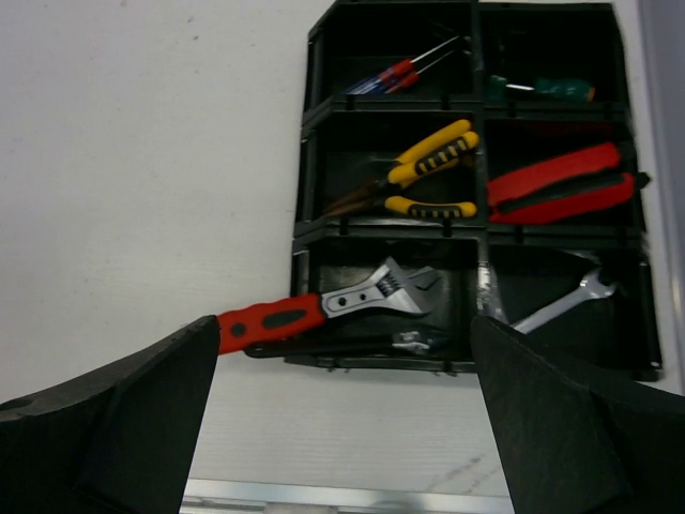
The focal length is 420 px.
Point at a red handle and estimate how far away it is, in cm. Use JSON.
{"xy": [291, 316], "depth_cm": 36.7}
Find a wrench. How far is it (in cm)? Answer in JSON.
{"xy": [591, 289], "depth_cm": 41.2}
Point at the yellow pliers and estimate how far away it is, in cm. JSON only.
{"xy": [443, 149], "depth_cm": 36.2}
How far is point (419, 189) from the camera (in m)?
0.428
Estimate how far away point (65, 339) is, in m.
0.431
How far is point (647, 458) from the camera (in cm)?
6.2
